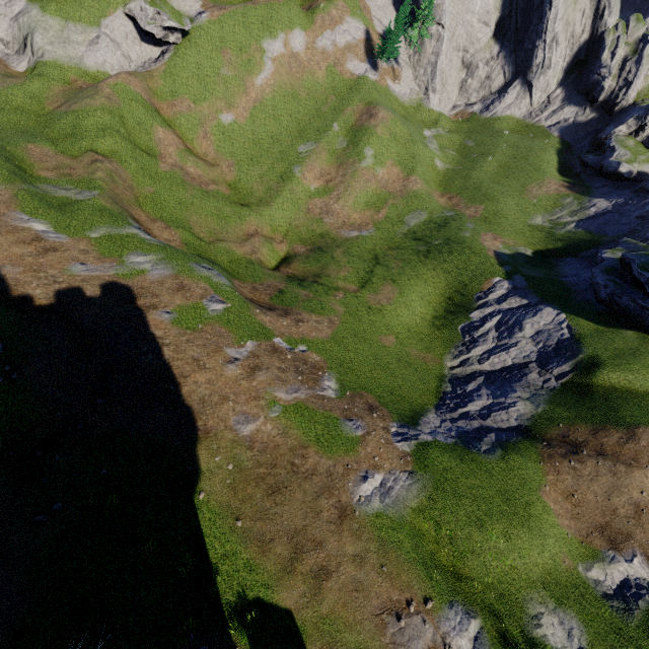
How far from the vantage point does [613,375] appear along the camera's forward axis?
26.1 metres

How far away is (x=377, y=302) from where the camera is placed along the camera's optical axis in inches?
1378

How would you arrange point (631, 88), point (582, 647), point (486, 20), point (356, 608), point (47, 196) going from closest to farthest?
point (356, 608)
point (582, 647)
point (47, 196)
point (631, 88)
point (486, 20)

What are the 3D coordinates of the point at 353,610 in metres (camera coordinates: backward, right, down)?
(-13.87, 1.24, 12.24)

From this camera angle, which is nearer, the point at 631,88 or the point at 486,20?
the point at 631,88

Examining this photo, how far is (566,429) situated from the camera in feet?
78.9

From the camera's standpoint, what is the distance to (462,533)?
706 inches

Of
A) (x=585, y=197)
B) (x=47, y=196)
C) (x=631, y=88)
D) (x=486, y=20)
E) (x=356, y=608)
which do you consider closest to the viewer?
(x=356, y=608)

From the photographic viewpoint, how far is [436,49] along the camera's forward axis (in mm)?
56469

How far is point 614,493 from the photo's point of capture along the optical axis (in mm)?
20609

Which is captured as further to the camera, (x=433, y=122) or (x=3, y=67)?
(x=433, y=122)

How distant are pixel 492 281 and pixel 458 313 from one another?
5690 mm

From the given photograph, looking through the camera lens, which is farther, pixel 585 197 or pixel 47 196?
pixel 585 197

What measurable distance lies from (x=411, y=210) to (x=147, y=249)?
34517 millimetres

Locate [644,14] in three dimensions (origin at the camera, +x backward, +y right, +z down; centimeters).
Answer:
(-6203, 6116, -5922)

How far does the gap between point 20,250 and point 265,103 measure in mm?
39149

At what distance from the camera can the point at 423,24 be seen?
170 ft

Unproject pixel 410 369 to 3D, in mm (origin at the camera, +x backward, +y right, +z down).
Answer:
(-30250, 7988, 4207)

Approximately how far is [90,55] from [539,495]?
206ft

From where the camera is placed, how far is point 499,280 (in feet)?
120

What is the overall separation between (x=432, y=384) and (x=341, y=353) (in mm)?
8903

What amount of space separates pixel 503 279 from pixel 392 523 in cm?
2982

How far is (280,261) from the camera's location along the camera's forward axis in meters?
40.3
